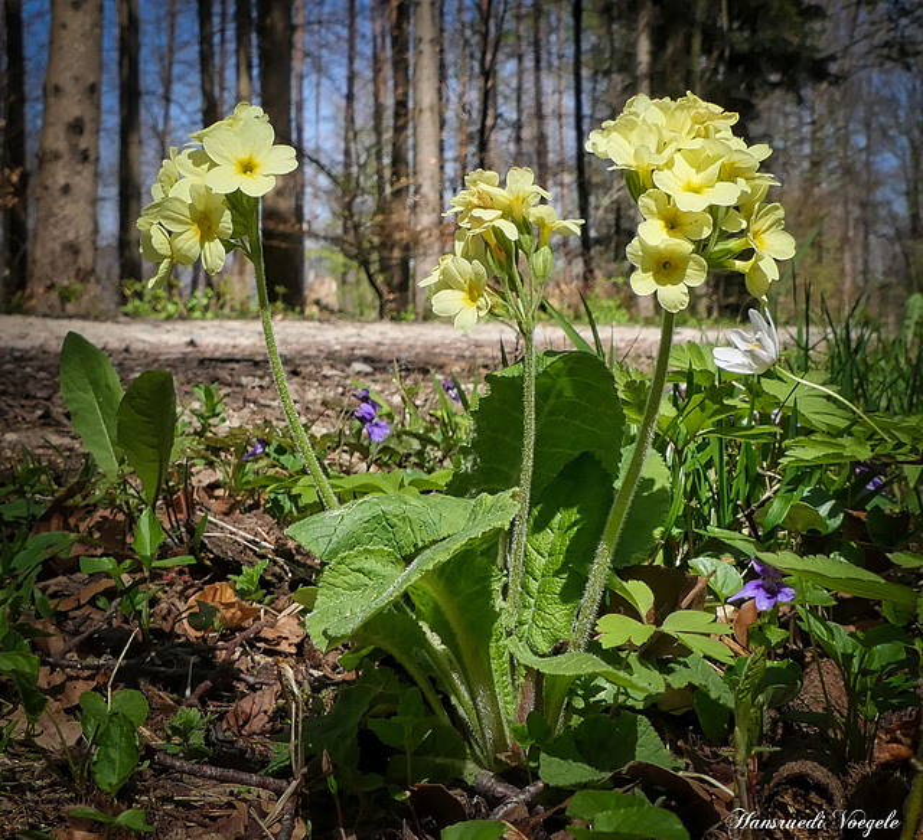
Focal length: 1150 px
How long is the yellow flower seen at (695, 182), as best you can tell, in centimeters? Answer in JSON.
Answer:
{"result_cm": 2.1}
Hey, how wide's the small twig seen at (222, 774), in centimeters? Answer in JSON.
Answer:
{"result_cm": 0.4}
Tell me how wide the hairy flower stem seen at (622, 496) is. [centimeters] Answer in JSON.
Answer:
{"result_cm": 0.4}
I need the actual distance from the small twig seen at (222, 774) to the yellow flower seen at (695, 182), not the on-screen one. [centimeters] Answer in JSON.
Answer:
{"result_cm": 19.8}
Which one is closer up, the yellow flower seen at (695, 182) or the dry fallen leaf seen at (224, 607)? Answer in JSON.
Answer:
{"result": "yellow flower"}
